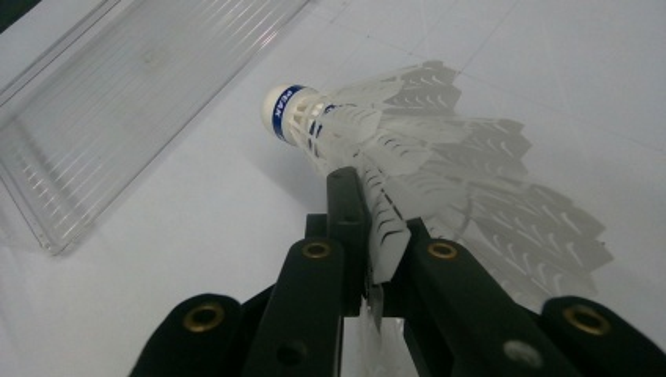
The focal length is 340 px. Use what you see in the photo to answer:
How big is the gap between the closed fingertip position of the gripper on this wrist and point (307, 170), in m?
0.068

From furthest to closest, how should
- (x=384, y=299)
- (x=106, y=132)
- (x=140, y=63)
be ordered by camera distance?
(x=140, y=63) > (x=106, y=132) > (x=384, y=299)

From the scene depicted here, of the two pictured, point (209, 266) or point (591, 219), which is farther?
point (209, 266)

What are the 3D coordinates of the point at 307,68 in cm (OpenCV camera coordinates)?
(-1.5, -7.2, 20.5)

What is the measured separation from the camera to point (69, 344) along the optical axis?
0.167 m

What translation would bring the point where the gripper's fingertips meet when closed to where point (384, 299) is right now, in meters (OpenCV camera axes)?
(0.003, 0.019, -0.033)

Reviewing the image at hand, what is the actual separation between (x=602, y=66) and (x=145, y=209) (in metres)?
0.244

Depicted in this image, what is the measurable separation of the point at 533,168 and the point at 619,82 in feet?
0.197

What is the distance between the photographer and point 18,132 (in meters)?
0.250

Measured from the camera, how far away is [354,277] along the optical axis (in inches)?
3.20

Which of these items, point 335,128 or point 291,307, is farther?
point 335,128

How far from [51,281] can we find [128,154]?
0.267ft

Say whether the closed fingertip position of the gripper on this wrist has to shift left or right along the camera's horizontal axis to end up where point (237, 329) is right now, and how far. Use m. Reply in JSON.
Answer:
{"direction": "left", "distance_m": 0.024}

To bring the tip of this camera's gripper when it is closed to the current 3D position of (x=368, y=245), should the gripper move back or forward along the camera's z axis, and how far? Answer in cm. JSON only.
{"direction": "back", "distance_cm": 3.0}

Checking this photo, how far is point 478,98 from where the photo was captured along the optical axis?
0.551 ft

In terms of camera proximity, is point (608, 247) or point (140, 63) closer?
point (608, 247)

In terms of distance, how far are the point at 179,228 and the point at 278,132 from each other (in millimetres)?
76

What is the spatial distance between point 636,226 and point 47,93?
0.370 metres

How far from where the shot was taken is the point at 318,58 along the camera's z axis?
206 mm

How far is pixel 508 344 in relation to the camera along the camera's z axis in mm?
49

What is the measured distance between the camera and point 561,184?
14.1cm

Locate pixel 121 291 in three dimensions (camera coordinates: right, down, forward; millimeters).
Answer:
(-107, 53, 173)

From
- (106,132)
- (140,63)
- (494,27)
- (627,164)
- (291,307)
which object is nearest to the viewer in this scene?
(291,307)

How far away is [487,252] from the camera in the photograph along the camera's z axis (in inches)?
5.00

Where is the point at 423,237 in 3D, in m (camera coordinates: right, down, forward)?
(0.021, 0.012, 0.080)

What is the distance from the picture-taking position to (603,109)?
0.151 metres

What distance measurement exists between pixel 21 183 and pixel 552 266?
30.4 centimetres
